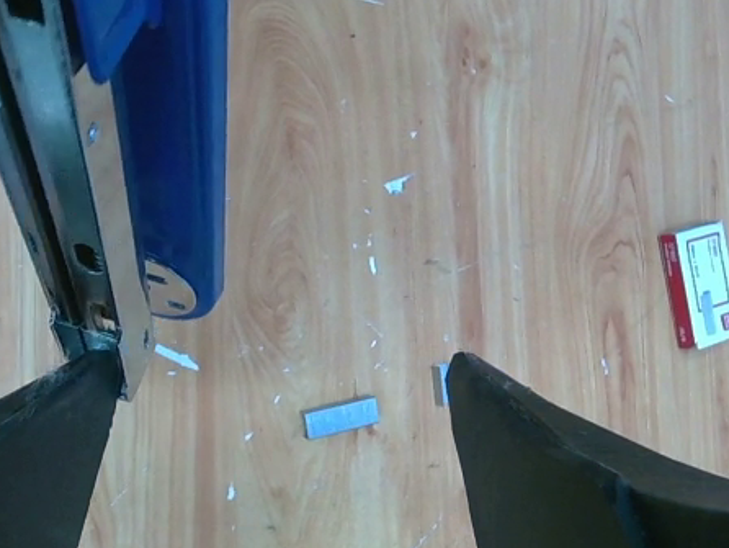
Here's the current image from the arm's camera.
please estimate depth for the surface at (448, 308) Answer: Somewhere near 13.0 inches.
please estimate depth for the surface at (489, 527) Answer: Somewhere near 4.7 inches.
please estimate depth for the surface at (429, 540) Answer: Somewhere near 12.6 inches.
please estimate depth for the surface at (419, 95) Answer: Somewhere near 13.0 inches.
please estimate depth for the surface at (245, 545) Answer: Somewhere near 11.1 inches.
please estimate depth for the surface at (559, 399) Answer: Somewhere near 14.0 inches.
